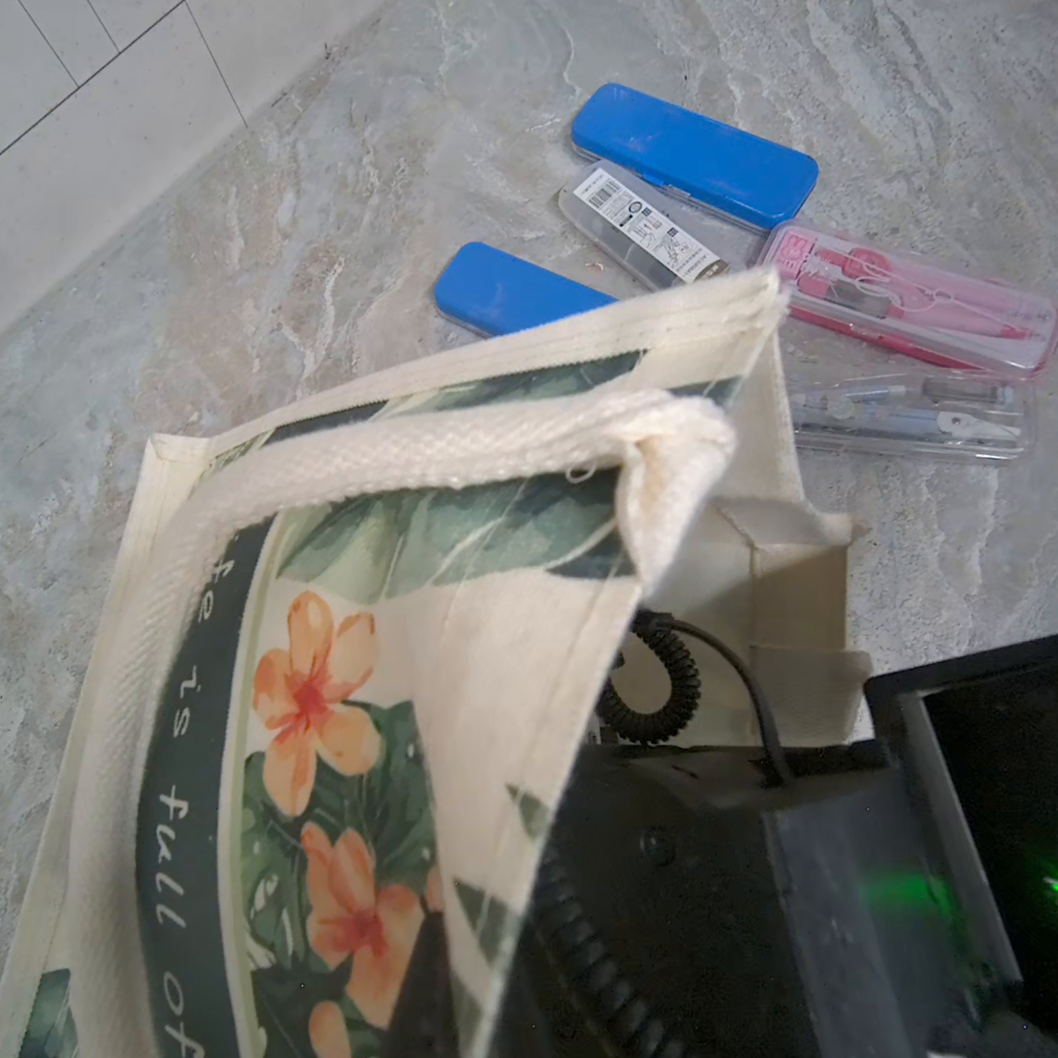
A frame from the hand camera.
In this image, the depth of the pink case at (927,311) is roughly 352 millimetres.
The distance from the camera to the canvas bag at (390,565) comes out to 114 millimetres.
To grasp the pink case at (927,311), the gripper must open about 56 millimetres.
